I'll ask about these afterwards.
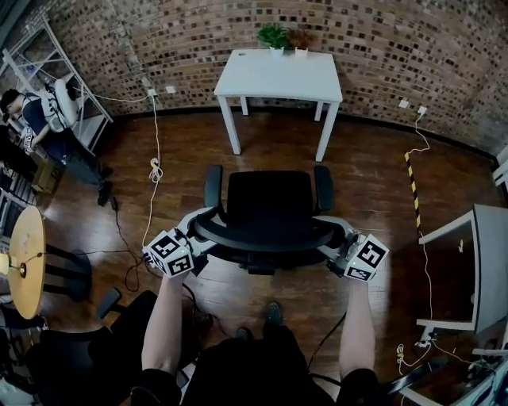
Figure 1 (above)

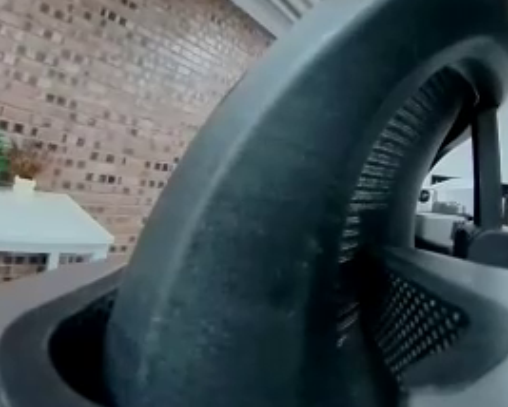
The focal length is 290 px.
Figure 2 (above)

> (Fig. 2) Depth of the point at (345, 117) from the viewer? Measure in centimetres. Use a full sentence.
Looking through the camera, the point at (345, 117) is about 7.0 cm away.
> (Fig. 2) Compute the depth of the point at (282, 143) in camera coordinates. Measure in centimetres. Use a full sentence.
The camera is separated from the point at (282, 143) by 6.6 cm.
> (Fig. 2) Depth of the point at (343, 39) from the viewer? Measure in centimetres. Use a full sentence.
In camera coordinates, the point at (343, 39) has a depth of 6.0 cm.
